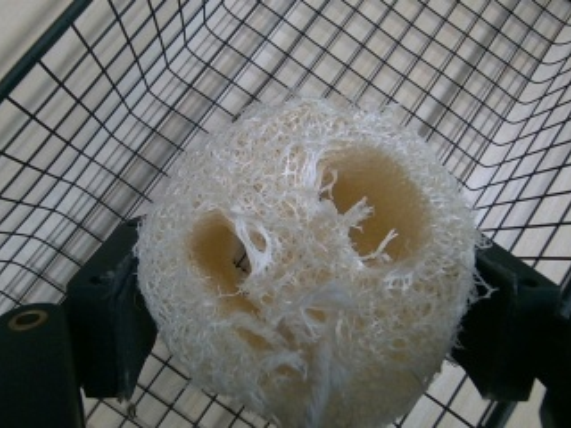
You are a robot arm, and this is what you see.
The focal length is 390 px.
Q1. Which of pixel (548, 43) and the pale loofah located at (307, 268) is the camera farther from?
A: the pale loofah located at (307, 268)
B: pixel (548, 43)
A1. B: pixel (548, 43)

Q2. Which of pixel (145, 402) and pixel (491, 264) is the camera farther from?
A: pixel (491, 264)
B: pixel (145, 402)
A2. B: pixel (145, 402)

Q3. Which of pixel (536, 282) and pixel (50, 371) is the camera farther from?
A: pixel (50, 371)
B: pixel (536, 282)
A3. B: pixel (536, 282)

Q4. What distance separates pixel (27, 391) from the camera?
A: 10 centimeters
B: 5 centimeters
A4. B: 5 centimeters

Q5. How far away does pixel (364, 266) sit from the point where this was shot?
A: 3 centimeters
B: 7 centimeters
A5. B: 7 centimeters

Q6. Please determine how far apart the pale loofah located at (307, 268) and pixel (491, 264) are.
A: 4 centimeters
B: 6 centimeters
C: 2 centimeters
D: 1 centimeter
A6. A: 4 centimeters

